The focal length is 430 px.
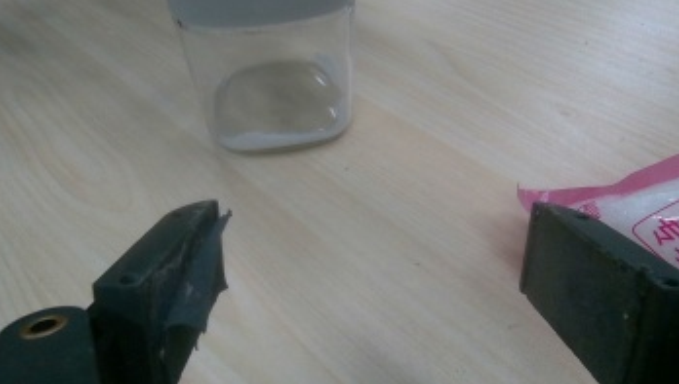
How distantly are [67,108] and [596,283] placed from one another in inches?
10.12

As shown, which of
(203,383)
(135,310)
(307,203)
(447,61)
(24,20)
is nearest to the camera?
(135,310)

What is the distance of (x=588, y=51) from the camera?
0.869ft

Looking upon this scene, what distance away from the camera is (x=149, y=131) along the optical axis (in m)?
0.218

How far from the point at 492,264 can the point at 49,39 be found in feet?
0.988

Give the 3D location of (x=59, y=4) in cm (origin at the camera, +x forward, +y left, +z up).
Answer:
(30.4, 20.4, 13.6)

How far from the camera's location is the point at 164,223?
0.084 meters

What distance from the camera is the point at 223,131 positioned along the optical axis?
8.57 inches

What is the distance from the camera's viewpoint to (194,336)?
0.260 ft

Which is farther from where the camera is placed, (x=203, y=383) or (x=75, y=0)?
(x=75, y=0)

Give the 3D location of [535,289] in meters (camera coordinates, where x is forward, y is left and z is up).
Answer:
(0.096, -0.044, -0.022)

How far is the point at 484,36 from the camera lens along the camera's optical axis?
10.82 inches

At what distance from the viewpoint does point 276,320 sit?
0.510 ft

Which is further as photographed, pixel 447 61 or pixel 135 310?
pixel 447 61

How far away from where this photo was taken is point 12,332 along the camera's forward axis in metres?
0.061

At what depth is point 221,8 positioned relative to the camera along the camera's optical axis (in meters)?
0.171

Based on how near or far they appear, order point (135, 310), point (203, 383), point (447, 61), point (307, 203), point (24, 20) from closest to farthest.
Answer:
point (135, 310)
point (203, 383)
point (307, 203)
point (447, 61)
point (24, 20)

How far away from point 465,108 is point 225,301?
157mm

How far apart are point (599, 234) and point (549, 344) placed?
8.7 centimetres

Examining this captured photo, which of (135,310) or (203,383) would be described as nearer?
(135,310)

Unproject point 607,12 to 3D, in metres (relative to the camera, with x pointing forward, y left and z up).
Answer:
(0.294, -0.185, 0.124)

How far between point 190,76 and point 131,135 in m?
0.053

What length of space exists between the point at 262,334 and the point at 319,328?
20 mm
